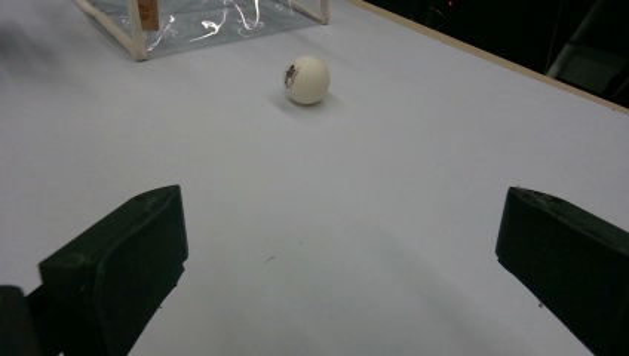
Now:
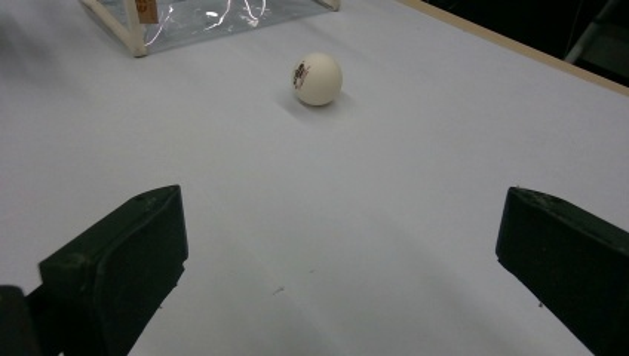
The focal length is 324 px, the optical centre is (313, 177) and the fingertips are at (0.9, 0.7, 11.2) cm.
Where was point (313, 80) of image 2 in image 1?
[303, 79]
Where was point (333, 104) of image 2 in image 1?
[321, 104]
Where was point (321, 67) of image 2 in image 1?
[310, 68]
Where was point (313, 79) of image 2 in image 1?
[303, 78]
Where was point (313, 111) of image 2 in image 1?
[303, 110]
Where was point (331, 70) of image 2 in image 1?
[319, 70]
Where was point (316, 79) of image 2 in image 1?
[305, 78]
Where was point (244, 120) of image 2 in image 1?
[238, 116]
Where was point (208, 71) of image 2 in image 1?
[205, 74]
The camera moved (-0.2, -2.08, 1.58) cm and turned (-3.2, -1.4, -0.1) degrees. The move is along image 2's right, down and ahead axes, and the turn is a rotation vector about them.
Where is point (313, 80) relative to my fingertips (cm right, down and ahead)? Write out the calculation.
In image 1: (303, 79)
Lens distortion: small
With the camera's turn undone = (303, 79) rotated by (3.2, 1.4, 0.1) degrees = (311, 59)
Shift in y = 59 - 80 = -21 px
Pixels from centre = 59 - 177 = -118 px
Depth = (focal length * move down - pixels from centre * move ahead) / shift = (324 * (-2.08) - (-118) * 1.58) / (-21) = (-673.92 - (-186.44)) / (-21) = -487.48 / (-21) = 23.2 cm
Right of the camera = (x - centre x) * depth / focal length = (313 - 313) * 23.2 / 324 = 0.0 cm
Down from the camera = (y - centre y) * depth / focal length = (80 - 177) * 23.2 / 324 = -6.9 cm
From the fingertips = (right, down, depth) - fingertips = (0.0, -6.9, 23.2) - (0.9, 0.7, 11.2) = (-0.9, -7.6, 12.0) cm
Would closing now pinch that exact spot? no
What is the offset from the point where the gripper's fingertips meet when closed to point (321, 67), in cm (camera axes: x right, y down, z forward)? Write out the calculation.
In image 1: (310, 68)
Lens distortion: small
With the camera's turn undone = (310, 68) rotated by (3.2, 1.4, 0.1) degrees = (318, 47)
Shift in y = 47 - 67 = -20 px
Pixels from centre = 47 - 177 = -130 px
Depth = (focal length * move down - pixels from centre * move ahead) / shift = (324 * (-2.08) - (-130) * 1.58) / (-20) = (-673.92 - (-205.4)) / (-20) = -468.52 / (-20) = 23.4 cm
Right of the camera = (x - centre x) * depth / focal length = (321 - 313) * 23.4 / 324 = 0.6 cm
Down from the camera = (y - centre y) * depth / focal length = (67 - 177) * 23.4 / 324 = -7.9 cm
From the fingertips = (right, down, depth) - fingertips = (0.6, -7.9, 23.4) - (0.9, 0.7, 11.2) = (-0.3, -8.6, 12.2) cm
Would closing now pinch that exact spot? no
